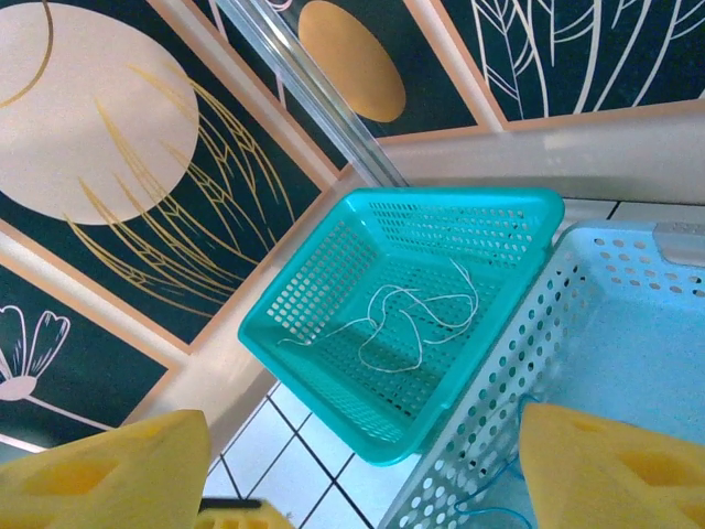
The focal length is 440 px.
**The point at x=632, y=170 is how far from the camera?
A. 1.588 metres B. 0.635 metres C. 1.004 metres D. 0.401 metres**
D

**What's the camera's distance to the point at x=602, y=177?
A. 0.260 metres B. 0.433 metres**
B

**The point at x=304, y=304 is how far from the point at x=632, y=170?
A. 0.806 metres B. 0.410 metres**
B

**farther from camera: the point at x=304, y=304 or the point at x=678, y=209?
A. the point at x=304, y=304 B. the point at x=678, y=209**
A

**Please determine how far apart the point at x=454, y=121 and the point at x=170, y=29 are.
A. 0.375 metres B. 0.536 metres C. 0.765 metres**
A

